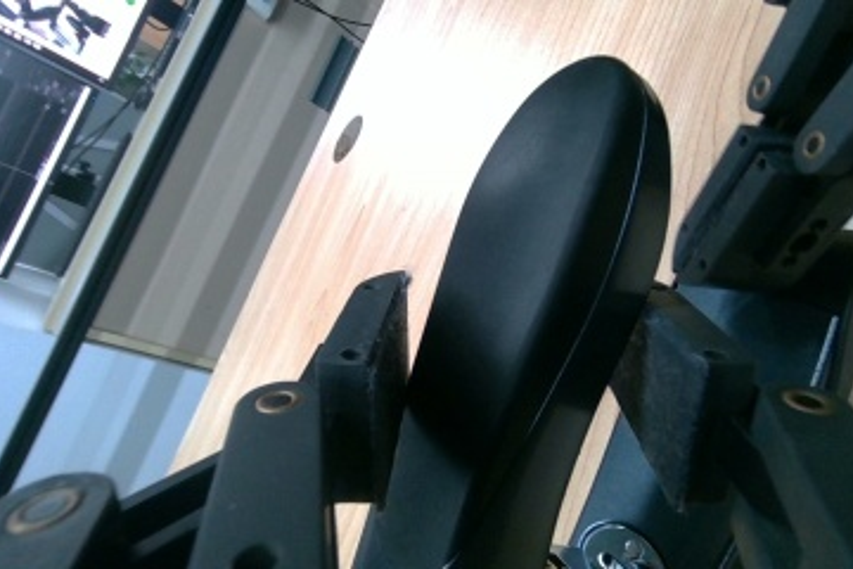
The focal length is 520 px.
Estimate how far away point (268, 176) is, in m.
1.45
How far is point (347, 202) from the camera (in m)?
0.42
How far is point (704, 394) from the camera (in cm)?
6.6
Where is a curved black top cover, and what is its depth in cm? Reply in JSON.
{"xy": [558, 243], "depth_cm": 7.1}
